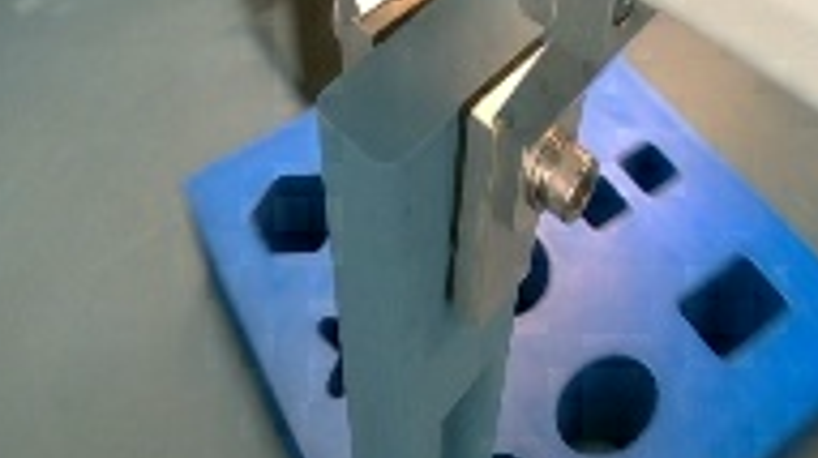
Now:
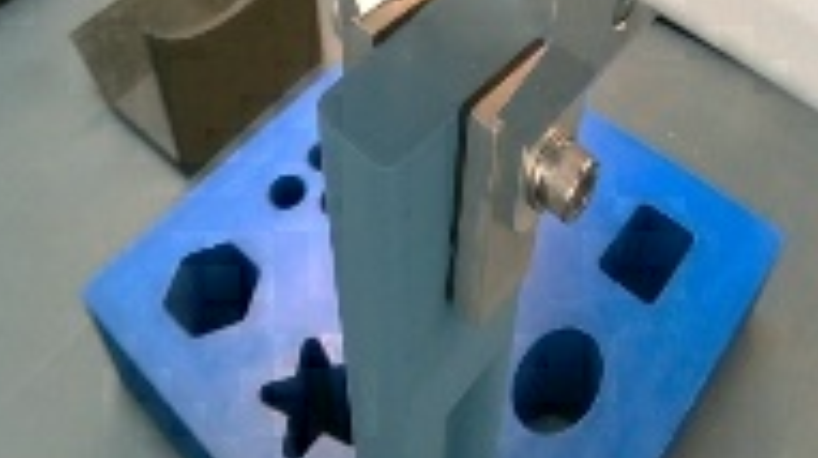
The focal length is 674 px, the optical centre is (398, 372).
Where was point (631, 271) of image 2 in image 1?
[712, 323]
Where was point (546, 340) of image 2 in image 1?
[605, 363]
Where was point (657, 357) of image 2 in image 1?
[716, 421]
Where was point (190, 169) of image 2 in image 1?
[309, 93]
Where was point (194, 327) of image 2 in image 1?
[275, 244]
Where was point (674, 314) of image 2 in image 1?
[747, 380]
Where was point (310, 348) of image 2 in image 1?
hidden
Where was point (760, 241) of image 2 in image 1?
out of view
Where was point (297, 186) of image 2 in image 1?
hidden
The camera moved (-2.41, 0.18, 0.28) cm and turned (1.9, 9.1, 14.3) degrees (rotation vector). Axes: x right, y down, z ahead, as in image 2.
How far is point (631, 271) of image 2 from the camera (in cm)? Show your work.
Match in image 1: (712, 323)
Lens distortion: small, but non-square pixels can throw off triangulation
Depth ~ 34.1 cm
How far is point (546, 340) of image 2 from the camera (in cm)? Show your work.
Match in image 1: (605, 363)
Lens distortion: small
With the camera's turn undone = (605, 363) rotated by (-1.9, -9.1, -14.3) degrees = (488, 349)
Parallax in x = 488 - 546 = -58 px
Pixels from centre = 488 - 398 = 90 px
Depth = (focal length * move right - pixels from centre * move ahead) / parallax = (674 * (-2.41) - 90 * 0.28) / (-58) = (-1624.34 - 25.2) / (-58) = -1649.54 / (-58) = 28.4 cm
